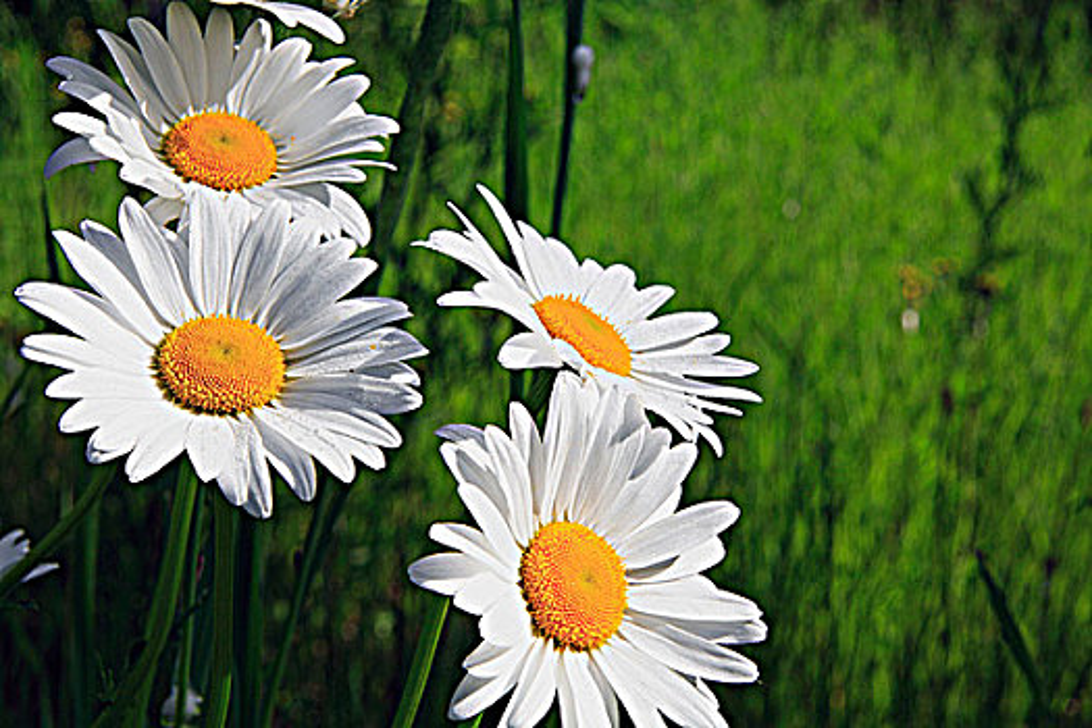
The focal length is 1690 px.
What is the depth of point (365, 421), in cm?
21.1
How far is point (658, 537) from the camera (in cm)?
22.4
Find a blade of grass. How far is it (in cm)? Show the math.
Pixel: (1014, 639)
Edge pixels: (976, 550), (1045, 718)
Apparent size = sqrt((1045 - 976)^2 + (718 - 550)^2) = 182 px
True size ≈ 3.0 cm
Depth = focal length * true size / apparent size = 1690 * 3.0 / 182 = 27.9 cm
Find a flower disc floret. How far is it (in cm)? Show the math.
Pixel: (573, 585)
Edge pixels: (554, 523), (593, 647)
Apparent size = sqrt((593 - 554)^2 + (647 - 523)^2) = 130 px
True size ≈ 1.7 cm
Depth = focal length * true size / apparent size = 1690 * 1.7 / 130 = 22.1 cm
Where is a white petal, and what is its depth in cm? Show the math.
Pixel: (677, 533)
Edge pixels: (622, 556), (737, 508)
Apparent size = sqrt((737 - 622)^2 + (556 - 508)^2) = 125 px
True size ≈ 1.6 cm
Depth = focal length * true size / apparent size = 1690 * 1.6 / 125 = 21.6 cm
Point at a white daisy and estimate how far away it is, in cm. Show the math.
Pixel: (223, 348)
Edge pixels: (15, 294), (419, 398)
Apparent size = sqrt((419 - 15)^2 + (398 - 294)^2) = 417 px
True size ≈ 5.3 cm
Depth = focal length * true size / apparent size = 1690 * 5.3 / 417 = 21.5 cm
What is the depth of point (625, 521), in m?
0.226
